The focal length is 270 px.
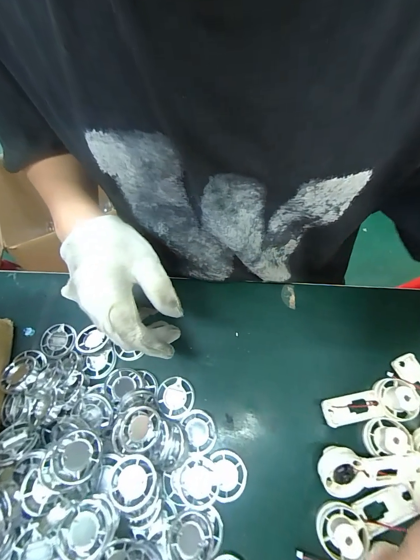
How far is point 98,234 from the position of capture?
9.56 inches

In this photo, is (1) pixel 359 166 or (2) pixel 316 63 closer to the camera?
(2) pixel 316 63

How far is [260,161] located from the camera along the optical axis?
0.655ft

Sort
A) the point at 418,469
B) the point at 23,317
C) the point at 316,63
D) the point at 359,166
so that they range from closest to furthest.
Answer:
1. the point at 316,63
2. the point at 359,166
3. the point at 418,469
4. the point at 23,317

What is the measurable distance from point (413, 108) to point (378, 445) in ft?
0.921

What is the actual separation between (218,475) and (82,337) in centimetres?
20.1

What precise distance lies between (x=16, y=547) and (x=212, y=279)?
287 millimetres

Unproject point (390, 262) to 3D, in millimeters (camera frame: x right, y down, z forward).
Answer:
(777, -76, 1172)

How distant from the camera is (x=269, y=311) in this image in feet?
1.070

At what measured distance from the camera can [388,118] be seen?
17.9 cm

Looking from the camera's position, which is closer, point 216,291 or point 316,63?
point 316,63

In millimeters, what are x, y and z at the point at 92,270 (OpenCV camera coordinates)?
(-101, -8, 235)

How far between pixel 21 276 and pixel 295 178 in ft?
1.182

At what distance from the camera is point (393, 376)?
28.1 cm

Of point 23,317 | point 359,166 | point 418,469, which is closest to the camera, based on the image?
point 359,166

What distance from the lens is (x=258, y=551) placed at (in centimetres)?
23.3

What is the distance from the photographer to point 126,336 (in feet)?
0.723

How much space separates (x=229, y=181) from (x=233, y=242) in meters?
0.058

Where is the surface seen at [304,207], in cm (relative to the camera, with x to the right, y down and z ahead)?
(8.3, -6.4, 24.1)

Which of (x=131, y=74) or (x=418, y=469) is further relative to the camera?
(x=418, y=469)

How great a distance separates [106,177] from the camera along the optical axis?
236mm

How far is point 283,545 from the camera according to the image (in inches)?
9.22

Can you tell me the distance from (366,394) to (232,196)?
0.788 ft
